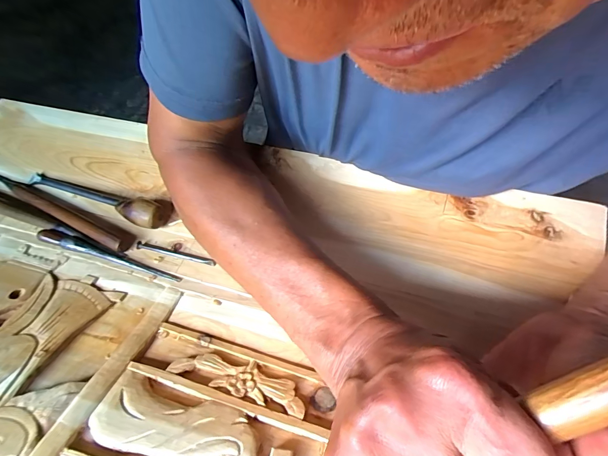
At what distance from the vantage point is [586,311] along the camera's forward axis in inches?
9.30

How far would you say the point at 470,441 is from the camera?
0.133m

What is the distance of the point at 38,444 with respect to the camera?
0.230m

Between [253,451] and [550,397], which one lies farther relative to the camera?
[253,451]

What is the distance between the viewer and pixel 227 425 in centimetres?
24.0

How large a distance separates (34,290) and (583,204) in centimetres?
50.5

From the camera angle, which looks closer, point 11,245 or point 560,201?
point 560,201

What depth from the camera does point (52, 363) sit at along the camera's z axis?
276 mm

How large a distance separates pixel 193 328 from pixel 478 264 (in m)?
0.253

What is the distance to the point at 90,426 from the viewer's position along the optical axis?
239mm

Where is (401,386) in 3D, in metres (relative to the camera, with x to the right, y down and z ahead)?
(0.040, 0.065, 0.146)

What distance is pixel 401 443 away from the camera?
0.141 metres

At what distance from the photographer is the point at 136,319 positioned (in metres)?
0.307

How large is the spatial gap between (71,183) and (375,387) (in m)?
0.408

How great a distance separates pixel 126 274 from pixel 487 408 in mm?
316

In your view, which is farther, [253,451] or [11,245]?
[11,245]

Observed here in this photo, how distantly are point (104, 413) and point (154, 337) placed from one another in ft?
0.211

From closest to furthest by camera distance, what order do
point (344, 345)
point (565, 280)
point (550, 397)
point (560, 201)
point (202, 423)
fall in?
1. point (550, 397)
2. point (344, 345)
3. point (202, 423)
4. point (565, 280)
5. point (560, 201)

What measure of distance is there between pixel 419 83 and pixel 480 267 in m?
0.239

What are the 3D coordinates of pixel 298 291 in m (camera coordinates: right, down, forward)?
(-0.004, 0.043, 0.242)

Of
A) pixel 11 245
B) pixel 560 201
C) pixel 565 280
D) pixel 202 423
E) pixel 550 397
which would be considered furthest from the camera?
pixel 11 245

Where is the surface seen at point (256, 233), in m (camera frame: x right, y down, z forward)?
(-0.035, 0.004, 0.264)

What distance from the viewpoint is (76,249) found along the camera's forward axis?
0.353 meters
